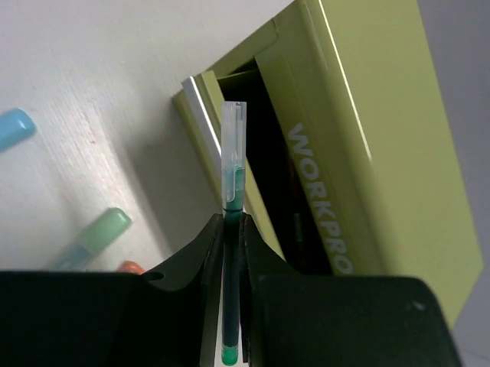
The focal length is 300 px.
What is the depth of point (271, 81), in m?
0.22
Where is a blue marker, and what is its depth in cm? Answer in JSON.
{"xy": [17, 126], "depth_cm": 24.1}
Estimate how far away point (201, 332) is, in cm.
6.5
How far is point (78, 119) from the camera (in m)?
0.28
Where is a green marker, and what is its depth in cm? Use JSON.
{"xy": [112, 222], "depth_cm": 27.8}
